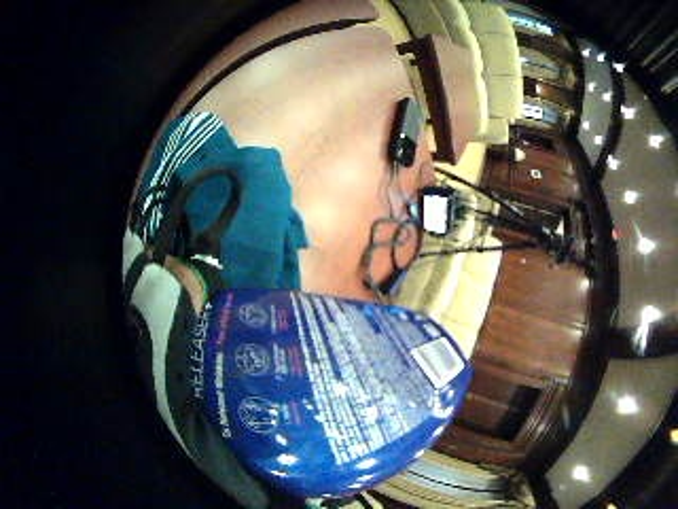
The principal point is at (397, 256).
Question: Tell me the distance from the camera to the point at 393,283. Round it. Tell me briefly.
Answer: Close to 0.35 m.

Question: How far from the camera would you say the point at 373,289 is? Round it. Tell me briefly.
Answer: The camera is 0.31 m from the point at 373,289.

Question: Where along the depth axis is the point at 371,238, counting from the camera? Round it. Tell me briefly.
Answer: 0.29 m.

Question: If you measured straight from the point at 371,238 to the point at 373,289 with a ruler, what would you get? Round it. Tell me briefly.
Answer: ~0.09 m

